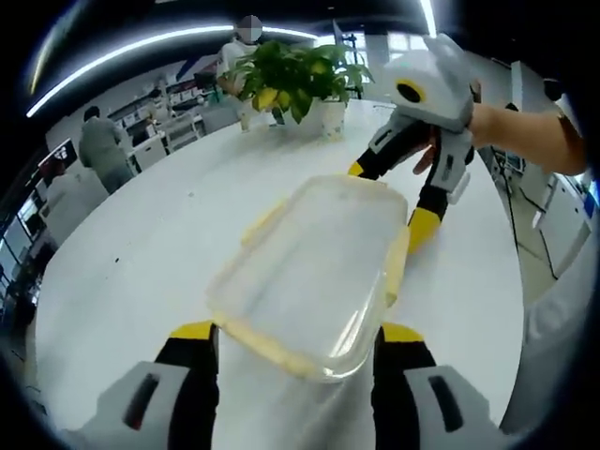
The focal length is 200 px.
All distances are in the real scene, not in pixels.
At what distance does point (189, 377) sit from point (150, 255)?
0.282 metres

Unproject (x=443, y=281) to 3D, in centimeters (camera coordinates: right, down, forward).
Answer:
(15.9, 5.4, 16.6)

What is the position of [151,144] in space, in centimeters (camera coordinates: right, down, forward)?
(-193.0, -115.7, 190.3)

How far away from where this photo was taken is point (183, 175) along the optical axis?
1.554ft

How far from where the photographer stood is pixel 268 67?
346 millimetres

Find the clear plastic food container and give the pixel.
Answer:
(315, 267)

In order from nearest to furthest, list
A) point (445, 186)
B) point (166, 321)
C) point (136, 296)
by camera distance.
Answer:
point (445, 186) < point (166, 321) < point (136, 296)

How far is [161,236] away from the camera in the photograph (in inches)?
11.14

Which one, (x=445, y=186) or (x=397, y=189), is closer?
(x=445, y=186)

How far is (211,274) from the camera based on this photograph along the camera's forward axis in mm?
215

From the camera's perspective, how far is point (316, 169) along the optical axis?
0.372 meters

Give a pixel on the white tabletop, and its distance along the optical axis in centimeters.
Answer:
(150, 253), 25.6 centimeters

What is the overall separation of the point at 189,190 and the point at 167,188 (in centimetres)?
10.9

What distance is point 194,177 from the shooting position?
442 millimetres

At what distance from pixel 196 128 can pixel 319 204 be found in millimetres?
3008

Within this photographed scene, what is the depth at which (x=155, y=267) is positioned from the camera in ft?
0.762

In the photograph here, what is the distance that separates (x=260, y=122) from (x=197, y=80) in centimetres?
371.2

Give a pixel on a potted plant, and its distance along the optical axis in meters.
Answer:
(295, 89), 0.389 meters

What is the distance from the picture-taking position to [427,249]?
200 millimetres
